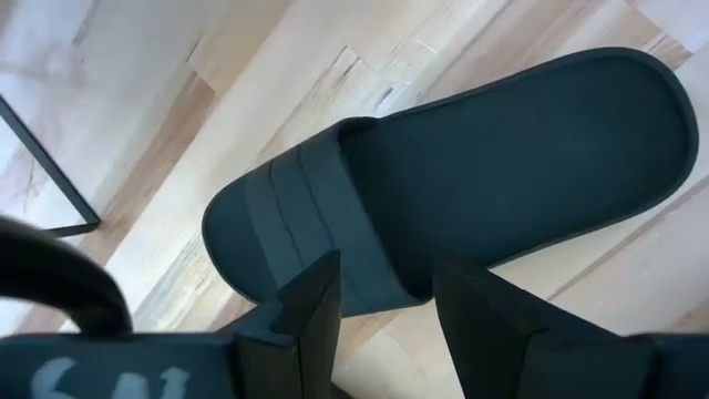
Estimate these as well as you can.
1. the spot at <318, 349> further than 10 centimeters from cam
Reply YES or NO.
NO
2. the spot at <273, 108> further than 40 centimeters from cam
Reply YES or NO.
NO
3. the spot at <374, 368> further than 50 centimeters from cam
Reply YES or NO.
NO
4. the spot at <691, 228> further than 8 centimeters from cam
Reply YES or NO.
YES
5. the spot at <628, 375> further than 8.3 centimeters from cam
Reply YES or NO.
NO
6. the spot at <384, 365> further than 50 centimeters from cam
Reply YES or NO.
NO
